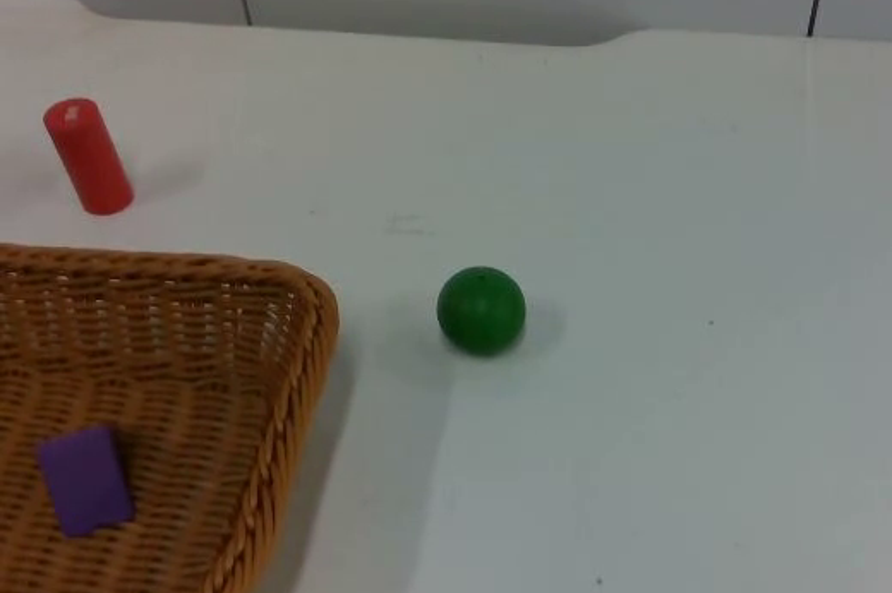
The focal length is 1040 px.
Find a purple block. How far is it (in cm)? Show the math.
Position in the image: (81, 470)
Endpoints: (71, 435), (100, 526)
Size in pixels = √((100 - 71)² + (526 - 435)²) = 96 px
Real size ≈ 4.2 cm
Depth = focal length × real size / size in pixels = 1040 × 4.2 / 96 = 45.5 cm
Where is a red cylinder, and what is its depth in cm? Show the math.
Position in the image: (74, 120)
Endpoints: (66, 167), (113, 145)
Size in pixels = √((113 - 66)² + (167 - 145)²) = 52 px
Real size ≈ 2.8 cm
Depth = focal length × real size / size in pixels = 1040 × 2.8 / 52 = 56.0 cm
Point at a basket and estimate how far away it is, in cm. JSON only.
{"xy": [189, 352], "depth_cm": 51.5}
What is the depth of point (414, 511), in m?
0.474
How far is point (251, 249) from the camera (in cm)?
59.7
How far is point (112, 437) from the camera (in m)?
0.475
